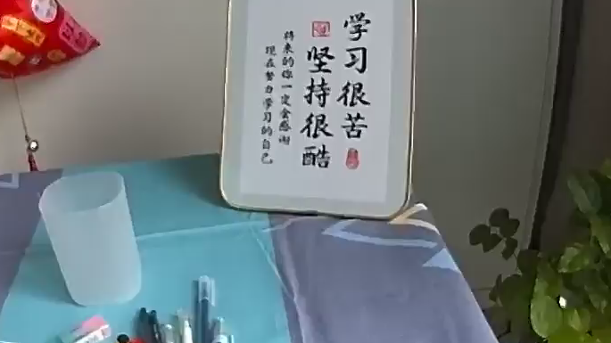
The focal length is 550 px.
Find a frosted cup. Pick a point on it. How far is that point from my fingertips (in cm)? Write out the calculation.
Where the fingertips would meet: pixel (275, 340), depth ≈ 12.9 cm
Frosted cup: pixel (84, 237), depth ≈ 40.8 cm
Ahead = object depth - fingertip depth = 40.8 - 12.9 = 27.9 cm
Right of the fingertips ≈ -14.5 cm
Down from the fingertips ≈ 0.1 cm
Distance = √(ahead² + right² + down²) = √(27.9² + (-14.5)² + 0.1²) = 31.4 cm
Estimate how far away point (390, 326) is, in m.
0.40
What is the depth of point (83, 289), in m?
0.43
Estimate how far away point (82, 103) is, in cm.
85.2
